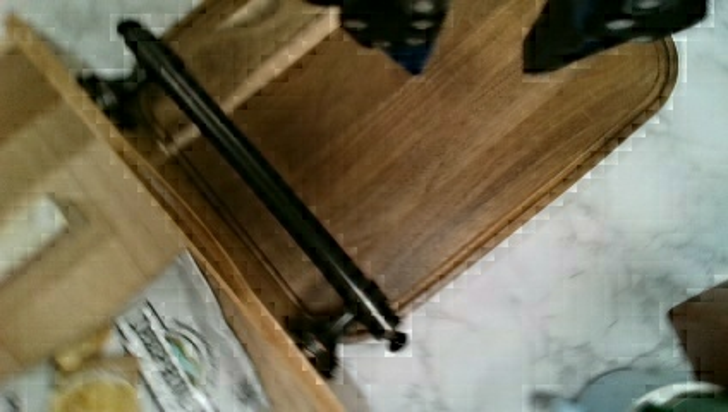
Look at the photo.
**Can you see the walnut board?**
Yes

